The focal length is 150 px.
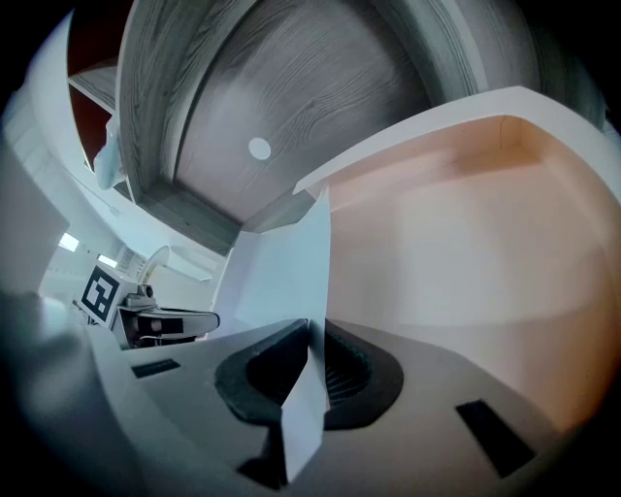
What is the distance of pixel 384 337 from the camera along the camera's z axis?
0.085 metres

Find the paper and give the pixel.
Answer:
[280,277]

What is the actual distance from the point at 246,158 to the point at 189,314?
12.20 inches

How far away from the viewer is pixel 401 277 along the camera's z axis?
9.6 centimetres

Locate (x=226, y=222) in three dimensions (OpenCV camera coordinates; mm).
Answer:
(-292, -90, 472)

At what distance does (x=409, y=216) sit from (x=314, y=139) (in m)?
0.216

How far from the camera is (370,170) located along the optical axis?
0.370 feet

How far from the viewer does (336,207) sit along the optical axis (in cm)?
17.3

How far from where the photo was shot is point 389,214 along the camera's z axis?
12.3 cm

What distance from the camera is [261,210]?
413 mm

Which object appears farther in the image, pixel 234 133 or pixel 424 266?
pixel 234 133

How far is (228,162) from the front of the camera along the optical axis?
289 millimetres

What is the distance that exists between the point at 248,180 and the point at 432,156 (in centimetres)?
36.1

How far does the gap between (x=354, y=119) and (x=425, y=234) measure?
0.211 metres

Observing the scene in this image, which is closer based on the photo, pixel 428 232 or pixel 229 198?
pixel 428 232

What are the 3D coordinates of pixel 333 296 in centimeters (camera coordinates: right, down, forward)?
(2.2, 4.4, 12.7)

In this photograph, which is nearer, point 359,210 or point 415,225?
point 415,225

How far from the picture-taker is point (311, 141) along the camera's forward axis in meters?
0.227
